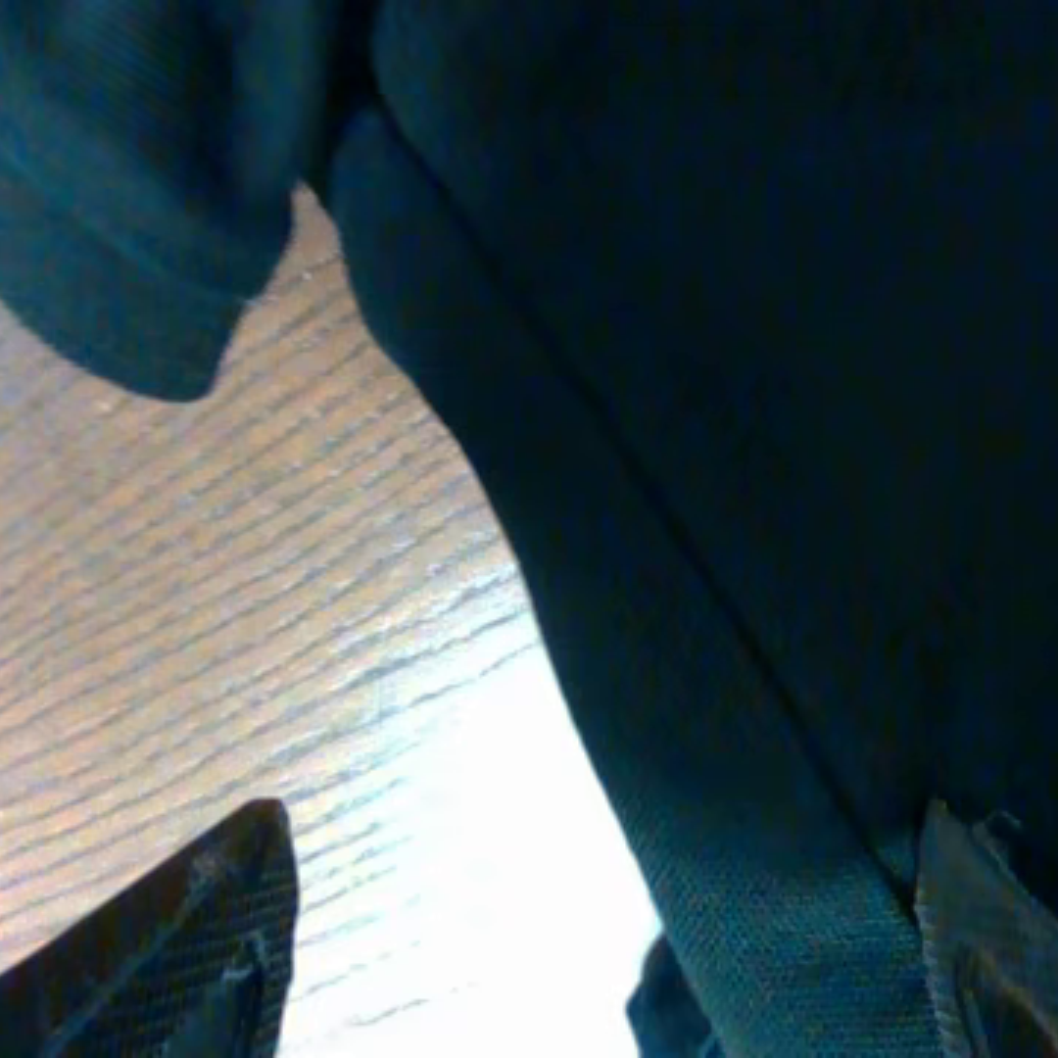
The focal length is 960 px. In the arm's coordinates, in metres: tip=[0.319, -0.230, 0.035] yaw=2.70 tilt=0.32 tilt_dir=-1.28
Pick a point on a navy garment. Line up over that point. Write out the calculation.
Navy garment: at (965, 333)
Spot straight below the gripper: (629, 798)
Gap right in the picture ≈ 0.037 m
Gap up in the picture ≈ 0.054 m
Picture right, in the arm's axes = (cos(yaw), sin(yaw)) = (cos(2.70), sin(2.70)) = (-0.904, 0.427)
Picture up, in the arm's axes = (-sin(yaw), cos(yaw)) = (-0.427, -0.904)
Move = gap right * picture right + gap up * picture up = 0.037 * (-0.904, 0.427) + 0.054 * (-0.427, -0.904) = (-0.057, -0.033) m
Target = tip + move = (0.319, -0.230) + (-0.057, -0.033) = (0.262, -0.263) m
Length of the move = sqrt((-0.057)^2 + (-0.033)^2) = 0.066 m
Lined up already (within 0.02 m)? 0.066 >= 0.02, so no
